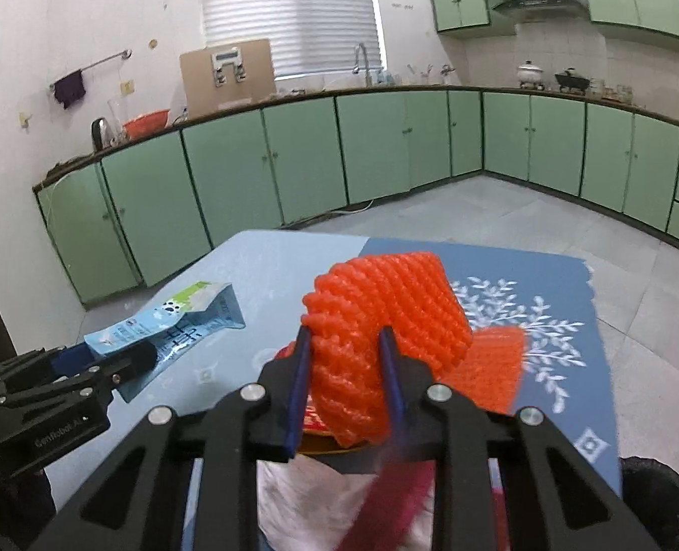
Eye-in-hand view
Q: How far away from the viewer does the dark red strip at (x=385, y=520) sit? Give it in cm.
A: 12.1 cm
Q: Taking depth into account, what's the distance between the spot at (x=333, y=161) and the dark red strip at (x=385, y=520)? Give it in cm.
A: 177.2 cm
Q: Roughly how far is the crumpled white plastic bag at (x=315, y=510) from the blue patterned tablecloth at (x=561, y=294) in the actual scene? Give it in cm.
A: 33.3 cm
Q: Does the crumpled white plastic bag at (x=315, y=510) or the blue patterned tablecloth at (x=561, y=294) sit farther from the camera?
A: the blue patterned tablecloth
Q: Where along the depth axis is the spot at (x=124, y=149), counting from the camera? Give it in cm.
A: 108.6 cm
